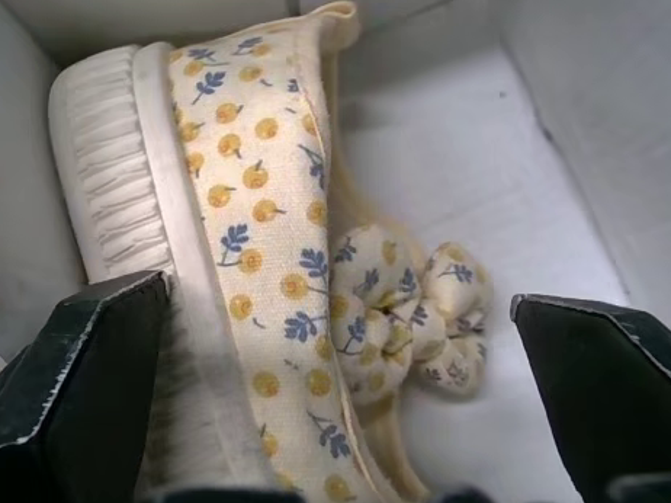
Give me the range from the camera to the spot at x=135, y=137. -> 5 in
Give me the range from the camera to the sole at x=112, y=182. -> 4 in
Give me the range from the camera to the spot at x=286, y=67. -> 5 in
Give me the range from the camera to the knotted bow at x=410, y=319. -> 5 in
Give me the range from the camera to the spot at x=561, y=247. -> 6 in
